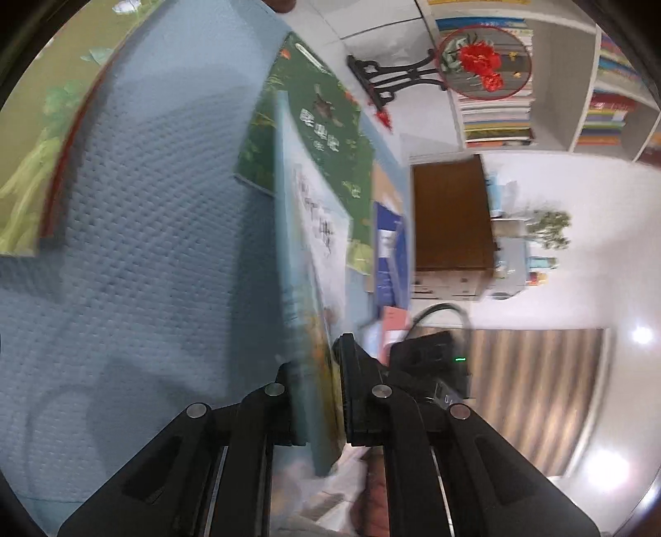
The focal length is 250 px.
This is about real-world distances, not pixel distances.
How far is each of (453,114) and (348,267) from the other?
1.743ft

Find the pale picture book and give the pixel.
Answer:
(308, 264)

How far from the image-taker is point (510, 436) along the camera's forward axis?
1328 millimetres

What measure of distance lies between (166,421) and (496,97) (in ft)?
2.253

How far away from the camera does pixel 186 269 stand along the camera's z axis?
0.131 m

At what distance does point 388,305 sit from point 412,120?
0.490 meters

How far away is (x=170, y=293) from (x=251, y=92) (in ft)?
0.549

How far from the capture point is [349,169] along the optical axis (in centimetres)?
30.5

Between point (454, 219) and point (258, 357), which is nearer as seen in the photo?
point (258, 357)

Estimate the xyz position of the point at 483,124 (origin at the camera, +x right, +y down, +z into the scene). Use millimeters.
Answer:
(457, -440, 543)

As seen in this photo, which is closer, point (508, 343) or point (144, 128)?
point (144, 128)

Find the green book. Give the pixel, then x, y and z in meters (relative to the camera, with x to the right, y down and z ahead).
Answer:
[326, 124], at (0.000, -0.170, 0.251)

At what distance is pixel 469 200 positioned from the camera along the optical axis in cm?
63.9

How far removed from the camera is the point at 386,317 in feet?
1.278

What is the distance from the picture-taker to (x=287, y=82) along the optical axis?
0.195m

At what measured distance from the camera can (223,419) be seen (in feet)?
0.222

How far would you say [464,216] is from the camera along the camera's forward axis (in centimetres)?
64.0

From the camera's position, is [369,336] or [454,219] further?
[454,219]

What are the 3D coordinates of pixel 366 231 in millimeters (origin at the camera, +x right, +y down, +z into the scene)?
(54, -60, 343)
